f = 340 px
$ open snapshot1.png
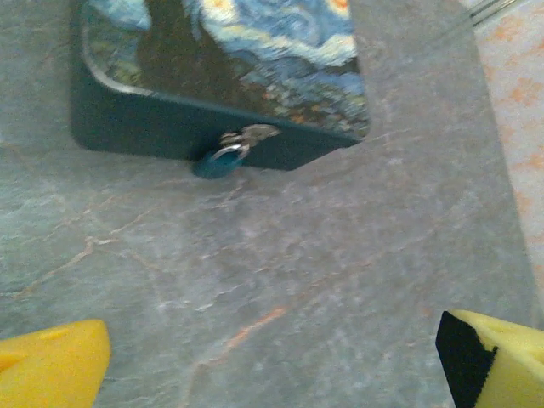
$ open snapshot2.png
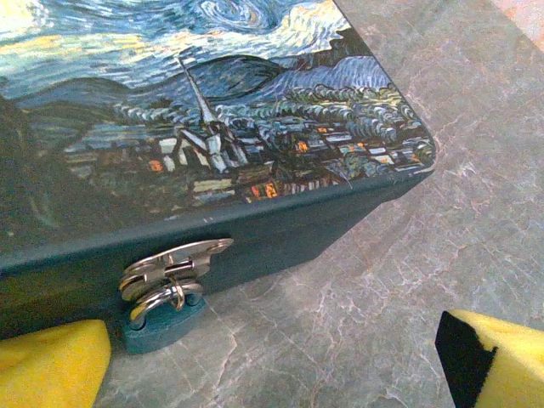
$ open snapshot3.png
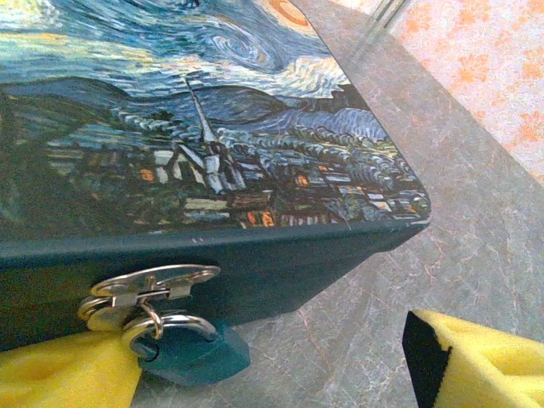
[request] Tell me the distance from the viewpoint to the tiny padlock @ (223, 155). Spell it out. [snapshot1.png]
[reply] twenty-one centimetres
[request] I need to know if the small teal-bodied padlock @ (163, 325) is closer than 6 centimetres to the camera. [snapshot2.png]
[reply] no
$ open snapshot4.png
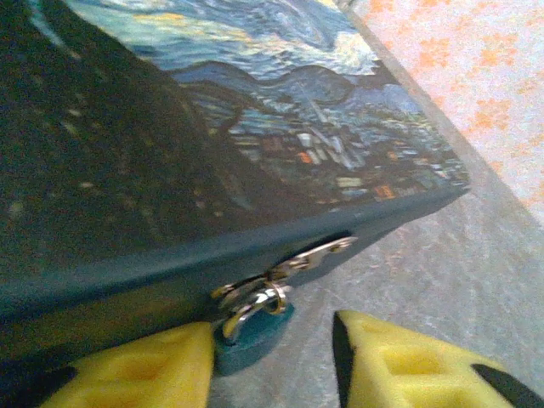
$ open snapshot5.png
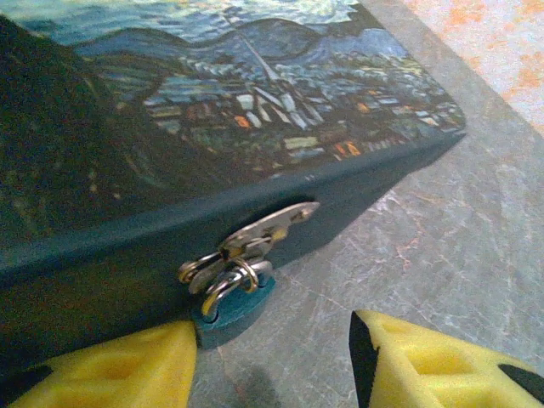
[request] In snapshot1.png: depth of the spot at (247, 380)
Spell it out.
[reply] twenty-one centimetres
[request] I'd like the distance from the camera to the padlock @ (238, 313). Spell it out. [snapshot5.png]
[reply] ten centimetres
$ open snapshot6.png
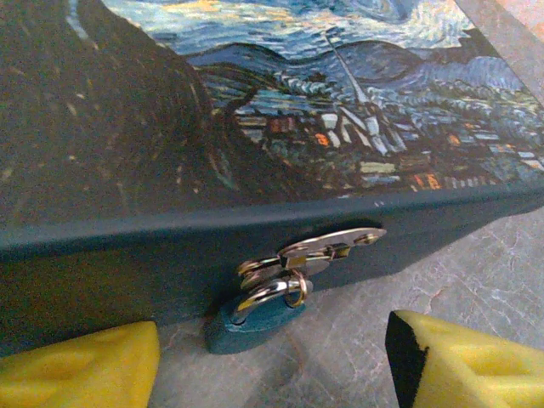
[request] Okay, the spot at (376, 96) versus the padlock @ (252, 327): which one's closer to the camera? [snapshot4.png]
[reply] the padlock @ (252, 327)
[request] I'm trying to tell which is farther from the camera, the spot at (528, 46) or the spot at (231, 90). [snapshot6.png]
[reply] the spot at (528, 46)
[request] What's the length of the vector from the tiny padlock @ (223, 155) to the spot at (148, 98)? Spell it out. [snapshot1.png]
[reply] seven centimetres
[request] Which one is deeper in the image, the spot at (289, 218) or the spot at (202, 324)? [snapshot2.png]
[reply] the spot at (202, 324)
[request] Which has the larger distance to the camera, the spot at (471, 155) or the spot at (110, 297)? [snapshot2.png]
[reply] the spot at (471, 155)
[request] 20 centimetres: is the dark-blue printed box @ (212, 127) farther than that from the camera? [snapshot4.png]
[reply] no
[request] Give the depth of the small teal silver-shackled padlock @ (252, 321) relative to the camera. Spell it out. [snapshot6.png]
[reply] nine centimetres
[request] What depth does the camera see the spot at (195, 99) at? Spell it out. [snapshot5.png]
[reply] seven centimetres
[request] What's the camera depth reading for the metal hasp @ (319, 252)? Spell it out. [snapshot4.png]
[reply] eight centimetres
